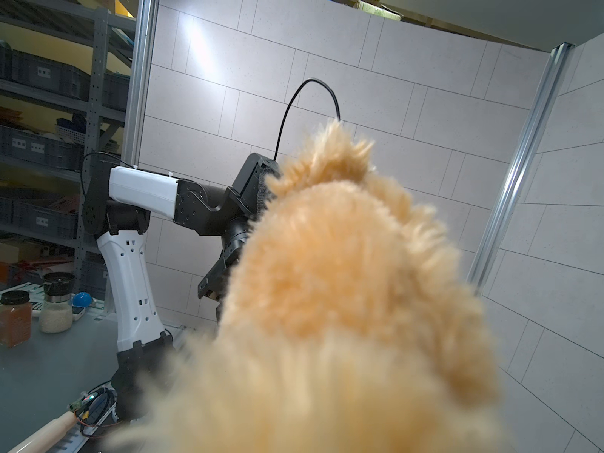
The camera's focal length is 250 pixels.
How do the surface at (x=258, y=34) and the surface at (x=106, y=342) compare, which is closer to the camera? surface at (x=106, y=342)
Please determine whether the surface at (x=373, y=133) is closer to the camera than the surface at (x=40, y=432). (yes/no) no
Find the depth of the surface at (x=276, y=79). [millimetres] Number only. 715
which one closer to camera, the surface at (x=103, y=214) or the surface at (x=268, y=118)? surface at (x=103, y=214)
What is the true 3D distance from the surface at (x=373, y=133) to the surface at (x=103, y=214)? [millimetres] Number only. 666
